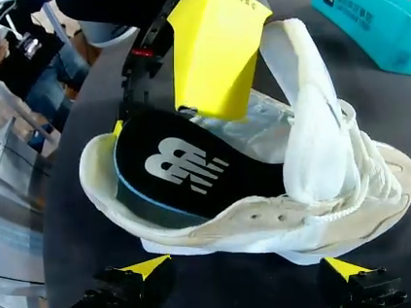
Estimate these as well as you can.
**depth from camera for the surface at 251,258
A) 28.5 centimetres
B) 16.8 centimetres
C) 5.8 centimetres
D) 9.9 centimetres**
B

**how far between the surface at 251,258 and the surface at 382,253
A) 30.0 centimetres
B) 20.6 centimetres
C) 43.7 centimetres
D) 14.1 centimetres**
D

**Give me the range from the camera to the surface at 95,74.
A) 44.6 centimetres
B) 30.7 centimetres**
A

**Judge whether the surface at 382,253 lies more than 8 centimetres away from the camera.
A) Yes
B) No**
A

